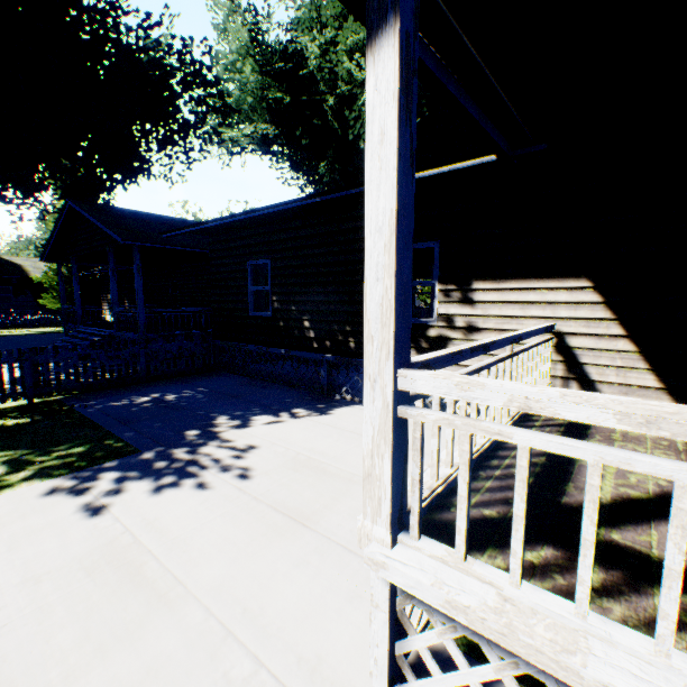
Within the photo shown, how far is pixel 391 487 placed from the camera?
1.97 m

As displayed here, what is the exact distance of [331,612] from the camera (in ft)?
9.23

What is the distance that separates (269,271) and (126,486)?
6630mm

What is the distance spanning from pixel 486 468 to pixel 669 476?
1942mm

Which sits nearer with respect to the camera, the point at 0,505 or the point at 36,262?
the point at 0,505

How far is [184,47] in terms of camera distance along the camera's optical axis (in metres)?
19.0

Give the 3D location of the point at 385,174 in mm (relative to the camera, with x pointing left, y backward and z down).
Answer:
(-212, -1807, -847)

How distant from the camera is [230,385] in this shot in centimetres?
1025

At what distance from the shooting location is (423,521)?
2.36 meters

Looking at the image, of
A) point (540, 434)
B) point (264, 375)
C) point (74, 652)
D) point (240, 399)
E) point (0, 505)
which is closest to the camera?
point (540, 434)

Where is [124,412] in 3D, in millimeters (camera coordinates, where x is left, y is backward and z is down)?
(4754, -7821, 1501)

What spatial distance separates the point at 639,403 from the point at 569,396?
216 mm

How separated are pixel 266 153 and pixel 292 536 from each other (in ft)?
147

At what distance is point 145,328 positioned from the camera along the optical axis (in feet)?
45.0

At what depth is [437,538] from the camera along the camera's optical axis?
2193 millimetres

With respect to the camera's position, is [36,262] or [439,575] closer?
[439,575]

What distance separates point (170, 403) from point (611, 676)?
28.9ft

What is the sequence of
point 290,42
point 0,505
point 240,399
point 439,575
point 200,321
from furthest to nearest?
point 290,42 > point 200,321 > point 240,399 > point 0,505 > point 439,575

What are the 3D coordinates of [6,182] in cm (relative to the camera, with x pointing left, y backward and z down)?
(1823, -1966, -870)

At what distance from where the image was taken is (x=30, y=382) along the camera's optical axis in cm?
851

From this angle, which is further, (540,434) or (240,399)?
(240,399)

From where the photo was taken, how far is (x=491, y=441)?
3.50 m

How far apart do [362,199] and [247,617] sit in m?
6.97
